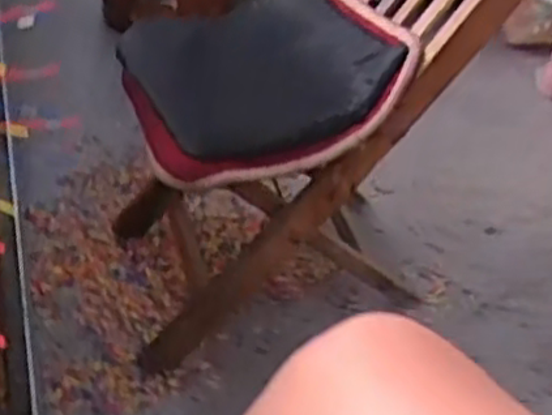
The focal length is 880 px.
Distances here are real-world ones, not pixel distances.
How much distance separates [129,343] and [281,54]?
0.46 meters

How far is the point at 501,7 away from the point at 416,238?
0.48 meters

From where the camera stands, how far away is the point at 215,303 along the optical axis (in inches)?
45.27

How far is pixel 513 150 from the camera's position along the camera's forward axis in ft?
5.18

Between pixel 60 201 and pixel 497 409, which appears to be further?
pixel 60 201

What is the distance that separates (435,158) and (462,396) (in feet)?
3.41

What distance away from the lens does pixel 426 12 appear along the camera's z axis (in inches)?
42.59

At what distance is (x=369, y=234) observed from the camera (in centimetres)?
141.7

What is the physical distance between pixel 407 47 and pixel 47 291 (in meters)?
0.65

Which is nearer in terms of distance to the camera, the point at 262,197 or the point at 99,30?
the point at 262,197

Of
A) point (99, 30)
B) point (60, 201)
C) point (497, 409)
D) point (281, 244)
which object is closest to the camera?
point (497, 409)

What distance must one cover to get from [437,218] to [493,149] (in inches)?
8.37

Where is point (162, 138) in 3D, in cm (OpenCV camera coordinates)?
(-13.6, -8.1, 104.1)

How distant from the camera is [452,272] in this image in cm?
136.8

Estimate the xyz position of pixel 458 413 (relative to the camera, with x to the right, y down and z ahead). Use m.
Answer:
(0.105, 0.119, 0.522)

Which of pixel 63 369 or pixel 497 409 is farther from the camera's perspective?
pixel 63 369

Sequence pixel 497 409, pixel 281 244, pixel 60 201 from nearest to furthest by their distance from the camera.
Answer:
pixel 497 409, pixel 281 244, pixel 60 201

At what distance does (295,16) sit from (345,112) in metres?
0.22

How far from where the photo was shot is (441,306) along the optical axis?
130.7 centimetres

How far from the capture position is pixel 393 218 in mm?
1436

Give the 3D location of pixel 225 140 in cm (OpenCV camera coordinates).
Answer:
(-6.4, -8.2, 108.3)

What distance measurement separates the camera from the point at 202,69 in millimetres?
1117

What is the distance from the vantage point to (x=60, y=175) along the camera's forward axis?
1501 mm
